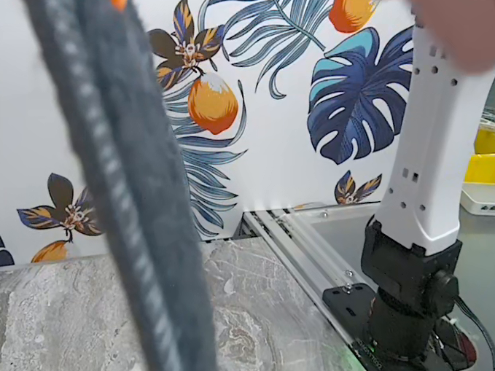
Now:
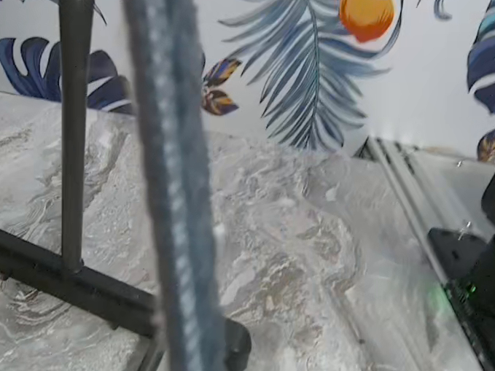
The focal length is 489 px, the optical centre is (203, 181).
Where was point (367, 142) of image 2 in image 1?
[243, 217]
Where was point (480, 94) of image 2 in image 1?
[325, 150]
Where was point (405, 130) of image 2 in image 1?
[273, 197]
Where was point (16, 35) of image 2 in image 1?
out of view
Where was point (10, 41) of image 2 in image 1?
out of view
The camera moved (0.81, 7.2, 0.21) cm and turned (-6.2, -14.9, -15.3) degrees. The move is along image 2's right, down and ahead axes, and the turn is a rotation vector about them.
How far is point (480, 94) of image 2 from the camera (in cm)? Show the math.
In image 1: (325, 150)
Lens distortion: small, but non-square pixels can throw off triangulation
Estimated depth ≈ 71.9 cm
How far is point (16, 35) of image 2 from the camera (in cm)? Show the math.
In image 1: out of view, so can't triangulate
Estimated depth ≈ 69.7 cm
